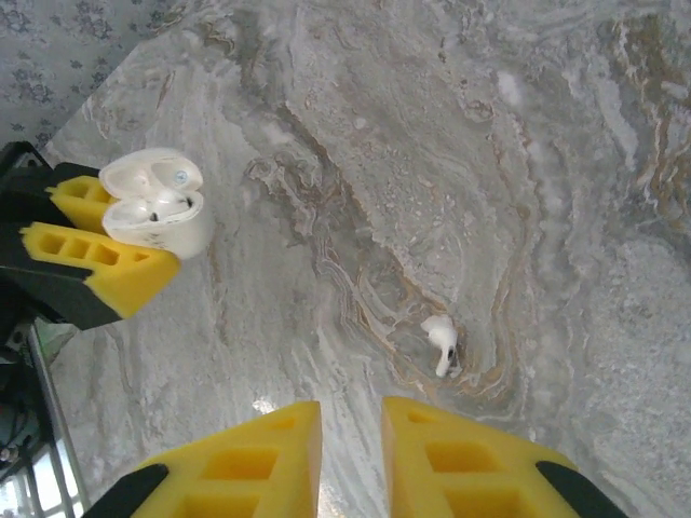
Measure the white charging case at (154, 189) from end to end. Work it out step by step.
Actual span ~ 4.6 cm
Edge pixels: (152, 148), (159, 248)
Apparent span = sqrt((159 - 152)**2 + (248 - 148)**2) = 100 px
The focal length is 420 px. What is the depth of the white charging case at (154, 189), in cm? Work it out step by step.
Depth = focal length * actual span / apparent span = 420 * 4.6 / 100 = 19.3 cm
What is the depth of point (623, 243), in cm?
23.8
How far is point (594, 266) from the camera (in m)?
0.240
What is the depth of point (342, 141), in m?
0.344
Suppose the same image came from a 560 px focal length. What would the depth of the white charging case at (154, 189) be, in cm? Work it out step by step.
Depth = focal length * actual span / apparent span = 560 * 4.6 / 100 = 25.8 cm
